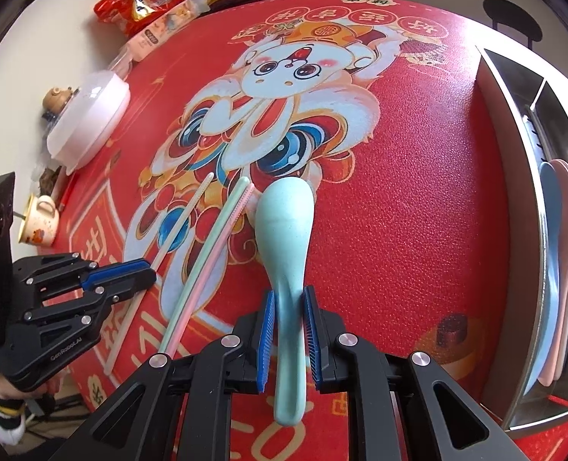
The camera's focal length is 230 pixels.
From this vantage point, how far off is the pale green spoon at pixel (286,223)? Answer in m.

0.123m.

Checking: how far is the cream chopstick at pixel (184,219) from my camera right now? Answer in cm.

17.5cm.

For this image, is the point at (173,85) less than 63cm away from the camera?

Yes.

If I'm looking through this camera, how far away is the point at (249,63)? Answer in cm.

23.0cm.

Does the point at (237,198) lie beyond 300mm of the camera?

No.

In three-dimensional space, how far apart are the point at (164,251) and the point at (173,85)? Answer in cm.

27.2cm.

